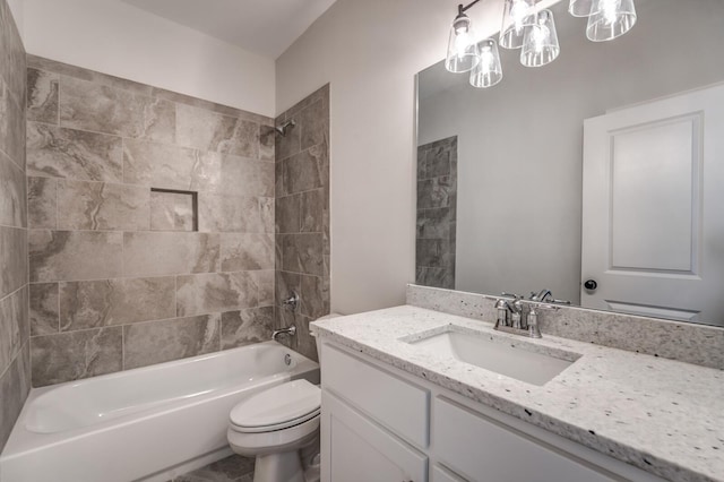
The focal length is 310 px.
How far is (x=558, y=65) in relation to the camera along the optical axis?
1.06 metres

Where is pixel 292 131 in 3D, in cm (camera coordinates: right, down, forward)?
(-56, -87, 248)

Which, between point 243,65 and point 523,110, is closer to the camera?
point 523,110

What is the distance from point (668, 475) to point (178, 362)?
2509 millimetres

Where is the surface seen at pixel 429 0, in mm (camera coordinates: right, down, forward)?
(311, -1112, 1432)

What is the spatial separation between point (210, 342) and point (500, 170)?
2308 mm

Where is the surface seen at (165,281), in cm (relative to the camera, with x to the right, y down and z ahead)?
(-139, 28, 219)

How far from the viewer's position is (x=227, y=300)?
2.46 meters

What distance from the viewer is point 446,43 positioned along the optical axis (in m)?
1.38

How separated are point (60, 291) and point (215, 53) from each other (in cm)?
197

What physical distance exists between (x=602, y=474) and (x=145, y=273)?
2.48 metres

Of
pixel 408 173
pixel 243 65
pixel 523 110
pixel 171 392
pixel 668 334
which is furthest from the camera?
pixel 243 65

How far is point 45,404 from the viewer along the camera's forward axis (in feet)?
5.46

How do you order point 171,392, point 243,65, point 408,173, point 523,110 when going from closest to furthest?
1. point 523,110
2. point 408,173
3. point 171,392
4. point 243,65

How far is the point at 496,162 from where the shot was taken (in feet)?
4.08

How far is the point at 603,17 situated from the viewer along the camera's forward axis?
931 mm

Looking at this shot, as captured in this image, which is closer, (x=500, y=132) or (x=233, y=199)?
(x=500, y=132)

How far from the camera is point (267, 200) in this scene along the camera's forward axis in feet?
8.77

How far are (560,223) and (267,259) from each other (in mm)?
2211

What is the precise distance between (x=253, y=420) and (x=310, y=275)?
3.34 ft

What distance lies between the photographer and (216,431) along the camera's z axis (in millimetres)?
1724

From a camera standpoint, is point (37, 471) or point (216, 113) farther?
point (216, 113)

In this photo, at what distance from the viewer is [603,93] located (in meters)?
0.96
